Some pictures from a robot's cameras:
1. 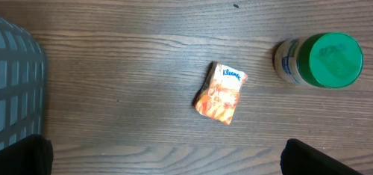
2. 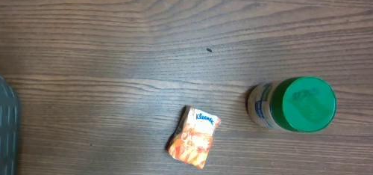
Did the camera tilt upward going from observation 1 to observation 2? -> Yes.
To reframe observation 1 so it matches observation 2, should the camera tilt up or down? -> Up.
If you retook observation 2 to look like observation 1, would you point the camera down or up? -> Down.
